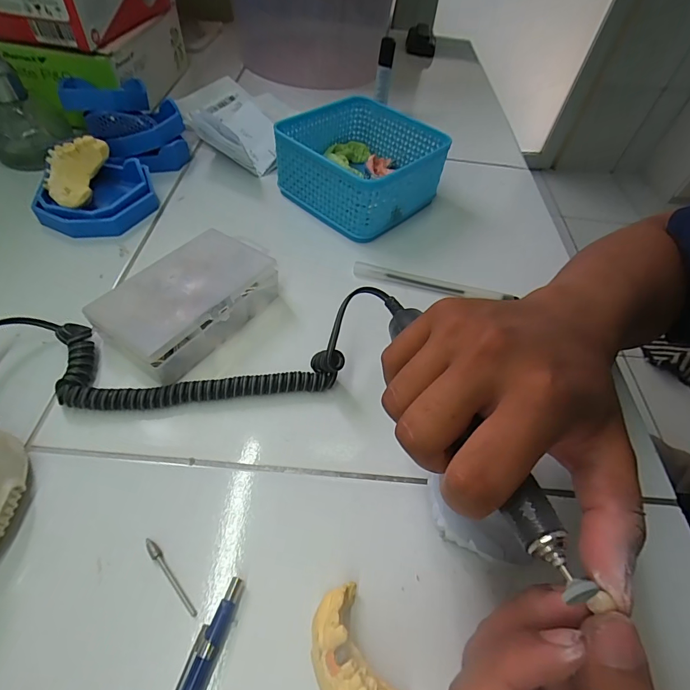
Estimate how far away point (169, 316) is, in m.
0.270
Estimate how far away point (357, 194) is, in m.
0.363
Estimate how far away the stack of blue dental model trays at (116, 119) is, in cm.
40.4
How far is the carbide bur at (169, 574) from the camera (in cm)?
19.8
